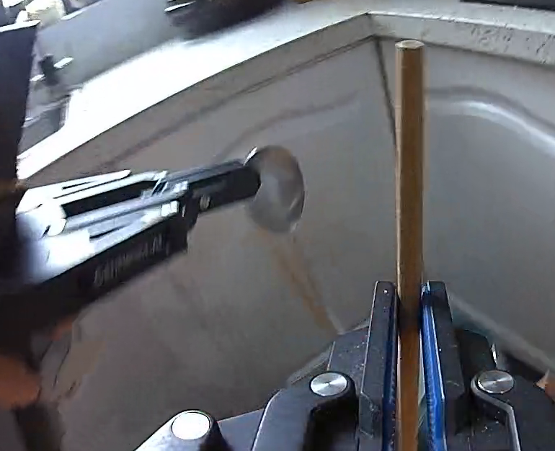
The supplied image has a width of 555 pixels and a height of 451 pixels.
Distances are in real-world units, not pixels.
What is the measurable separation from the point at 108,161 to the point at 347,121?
1.304 ft

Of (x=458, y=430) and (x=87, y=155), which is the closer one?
(x=458, y=430)

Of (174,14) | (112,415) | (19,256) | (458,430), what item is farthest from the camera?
(174,14)

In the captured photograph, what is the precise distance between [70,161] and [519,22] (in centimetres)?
57.6

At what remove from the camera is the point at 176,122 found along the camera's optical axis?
22.86 inches

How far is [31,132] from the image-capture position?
739 mm

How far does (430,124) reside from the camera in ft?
2.225

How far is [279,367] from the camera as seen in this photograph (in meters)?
0.900

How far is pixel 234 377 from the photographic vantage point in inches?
33.48

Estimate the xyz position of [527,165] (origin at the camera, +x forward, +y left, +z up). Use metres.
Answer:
(0.532, -0.337, 0.080)

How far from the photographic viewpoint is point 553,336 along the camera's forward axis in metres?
0.676

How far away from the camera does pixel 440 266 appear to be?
0.916 m

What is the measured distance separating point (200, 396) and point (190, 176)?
2.341ft

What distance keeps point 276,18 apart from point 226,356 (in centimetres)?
64.6

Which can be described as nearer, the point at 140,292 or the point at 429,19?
the point at 429,19

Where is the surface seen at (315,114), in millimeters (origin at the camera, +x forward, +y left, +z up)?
(698, -58, 178)

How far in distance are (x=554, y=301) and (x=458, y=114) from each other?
35.3cm

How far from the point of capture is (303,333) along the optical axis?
35.20 inches

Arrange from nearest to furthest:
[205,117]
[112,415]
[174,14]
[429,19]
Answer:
[429,19] → [205,117] → [112,415] → [174,14]

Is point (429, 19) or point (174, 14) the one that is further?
point (174, 14)

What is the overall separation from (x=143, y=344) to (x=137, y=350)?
1.5 centimetres

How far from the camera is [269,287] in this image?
31.52 inches

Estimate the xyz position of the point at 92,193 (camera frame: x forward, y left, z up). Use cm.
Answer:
(21.5, 9.6, 1.4)
